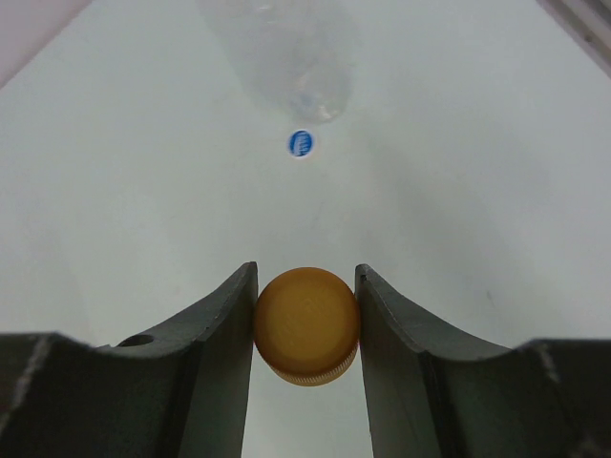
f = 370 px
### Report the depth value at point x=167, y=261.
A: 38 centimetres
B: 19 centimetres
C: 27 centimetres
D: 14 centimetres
A

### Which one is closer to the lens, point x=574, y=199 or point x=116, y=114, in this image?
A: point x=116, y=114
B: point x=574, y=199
B

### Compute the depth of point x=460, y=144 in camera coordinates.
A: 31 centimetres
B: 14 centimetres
A

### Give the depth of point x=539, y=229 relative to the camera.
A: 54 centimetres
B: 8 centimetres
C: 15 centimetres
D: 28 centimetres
D

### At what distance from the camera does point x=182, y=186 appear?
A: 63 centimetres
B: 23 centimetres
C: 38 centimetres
C

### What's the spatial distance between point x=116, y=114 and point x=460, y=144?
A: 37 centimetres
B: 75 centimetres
A

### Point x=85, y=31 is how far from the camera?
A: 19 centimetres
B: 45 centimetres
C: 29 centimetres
B

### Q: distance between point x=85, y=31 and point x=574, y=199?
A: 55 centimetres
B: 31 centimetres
A

